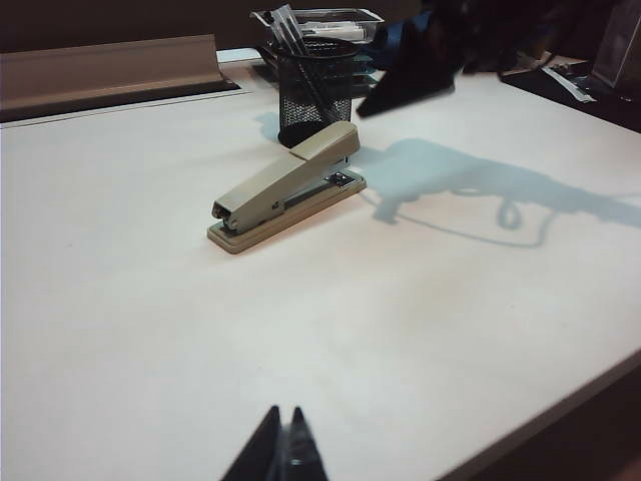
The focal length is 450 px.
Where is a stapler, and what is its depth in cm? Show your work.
Pixel: (307, 179)
Edges: (272, 163), (301, 219)
Size in pixels = √((301 - 272)² + (219 - 163)²) = 63 px
Real size ≈ 5.2 cm
Distance = focal length × real size / size in pixels = 450 × 5.2 / 63 = 37.1 cm
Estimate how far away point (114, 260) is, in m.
0.340
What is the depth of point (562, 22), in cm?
33.7
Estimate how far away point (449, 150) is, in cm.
50.8
